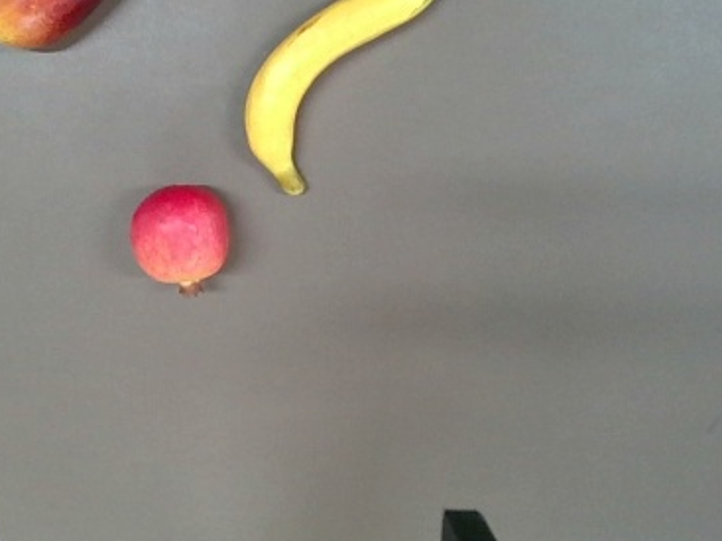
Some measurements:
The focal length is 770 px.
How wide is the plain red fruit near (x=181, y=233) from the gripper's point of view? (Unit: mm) 75
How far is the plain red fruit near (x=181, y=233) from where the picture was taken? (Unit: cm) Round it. 57
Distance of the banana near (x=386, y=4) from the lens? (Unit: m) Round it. 0.55
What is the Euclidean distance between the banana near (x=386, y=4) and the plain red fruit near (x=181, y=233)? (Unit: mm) 225
